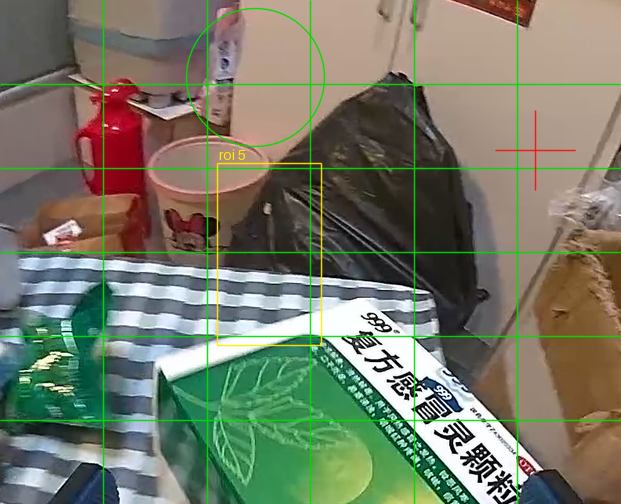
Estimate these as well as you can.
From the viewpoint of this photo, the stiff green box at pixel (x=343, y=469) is 109 mm away.
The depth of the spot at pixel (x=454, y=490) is 106 mm.
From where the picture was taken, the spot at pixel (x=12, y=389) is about 172 mm away.
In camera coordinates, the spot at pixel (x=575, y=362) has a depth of 139 mm.
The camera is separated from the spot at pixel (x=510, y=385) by 182 mm.
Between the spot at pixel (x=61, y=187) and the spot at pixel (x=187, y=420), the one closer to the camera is the spot at pixel (x=187, y=420).
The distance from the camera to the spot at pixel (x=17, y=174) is 1218 mm.
